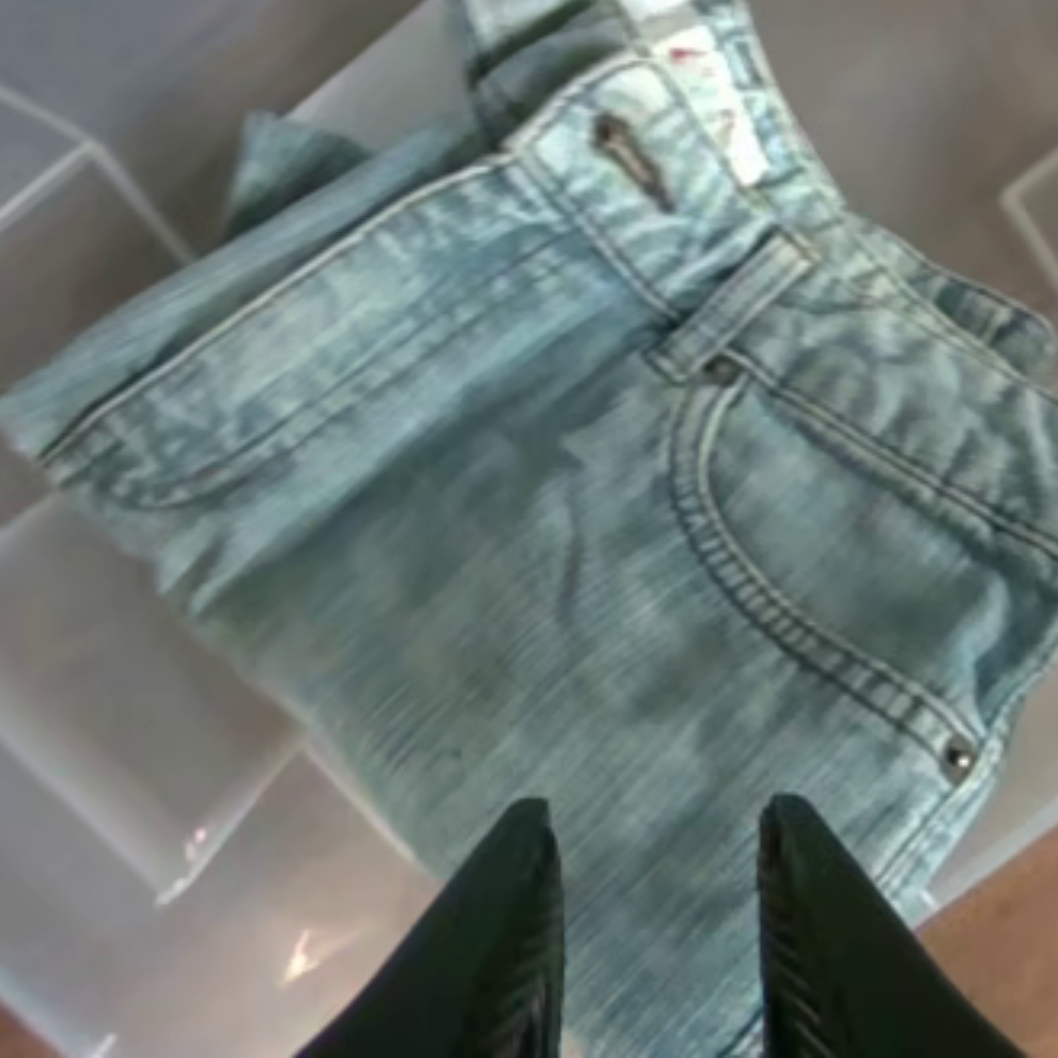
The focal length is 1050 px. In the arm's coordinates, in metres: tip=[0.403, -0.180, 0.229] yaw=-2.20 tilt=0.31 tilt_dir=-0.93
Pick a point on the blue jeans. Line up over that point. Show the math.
Blue jeans: pixel (597, 476)
Going straight down, the gripper lands at: (603, 520)
Gap right in the picture ≈ -0.001 m
Gap up in the picture ≈ 0.010 m
Picture right, in the arm's axes = (cos(yaw), sin(yaw)) = (cos(-2.20), sin(-2.20)) = (-0.589, -0.808)
Picture up, in the arm's axes = (-sin(yaw), cos(yaw)) = (0.808, -0.589)
Move = gap right × picture right + gap up × picture up = -0.001 × (-0.589, -0.808) + 0.010 × (0.808, -0.589) = (0.009, -0.005) m
Target = tip + move = (0.403, -0.180) + (0.009, -0.005) = (0.412, -0.185) m
Distance to move = √(0.009² + (-0.005)²) = 0.010 m
Already lined up (within 0.02 m)? 0.010 < 0.02, so yes
